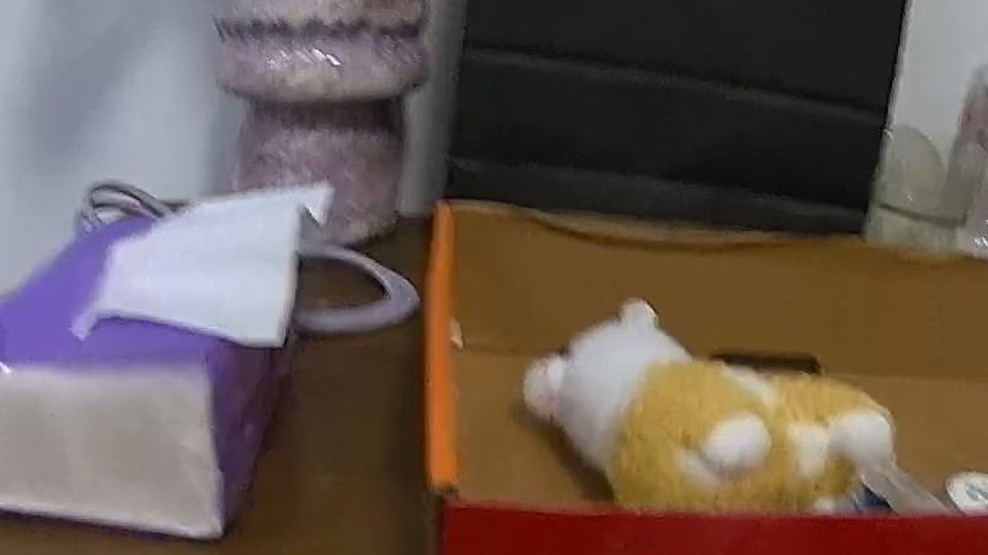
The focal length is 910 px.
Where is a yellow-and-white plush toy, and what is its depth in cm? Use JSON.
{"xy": [682, 430], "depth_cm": 28.5}
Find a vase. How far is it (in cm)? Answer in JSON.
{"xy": [323, 9], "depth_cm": 45.9}
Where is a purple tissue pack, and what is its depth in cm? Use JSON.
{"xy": [128, 419], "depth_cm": 25.9}
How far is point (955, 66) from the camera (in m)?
0.600
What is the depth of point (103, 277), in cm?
28.4
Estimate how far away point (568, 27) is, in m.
0.486
